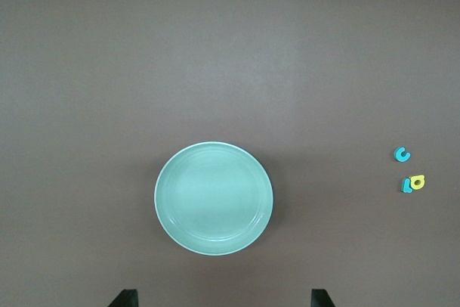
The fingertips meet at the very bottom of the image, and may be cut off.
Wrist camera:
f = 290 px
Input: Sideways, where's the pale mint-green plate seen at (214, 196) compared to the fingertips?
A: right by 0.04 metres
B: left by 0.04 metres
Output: B
